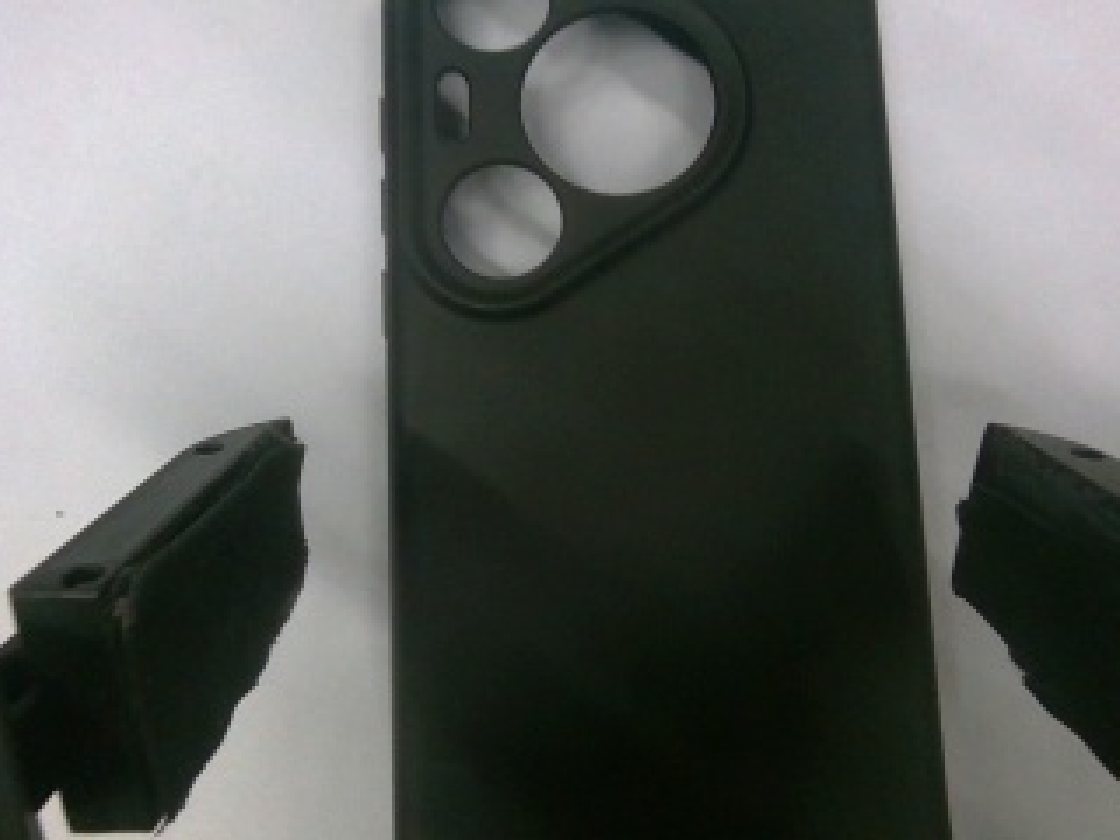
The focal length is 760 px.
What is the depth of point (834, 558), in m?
0.107
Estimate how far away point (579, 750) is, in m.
0.105
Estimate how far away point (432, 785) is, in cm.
10.5
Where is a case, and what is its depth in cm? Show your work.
Location: (652, 526)
Edges: (391, 424), (912, 416)
Span in pixels = sqrt((912 - 391)^2 + (424 - 416)^2) = 521 px
True span: about 7.5 cm
Depth = focal length * true span / span in pixels = 760 * 7.5 / 521 = 10.9 cm
